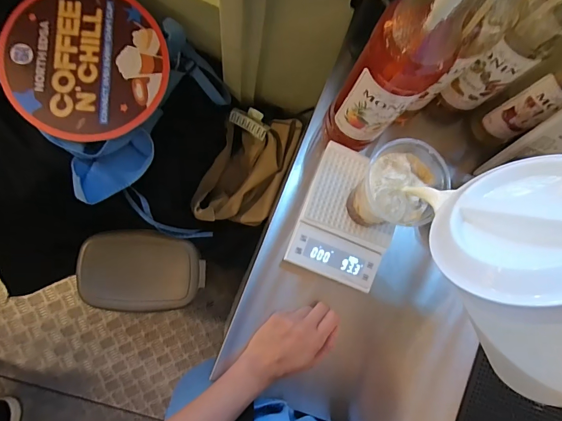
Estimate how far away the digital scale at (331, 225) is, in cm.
51.7
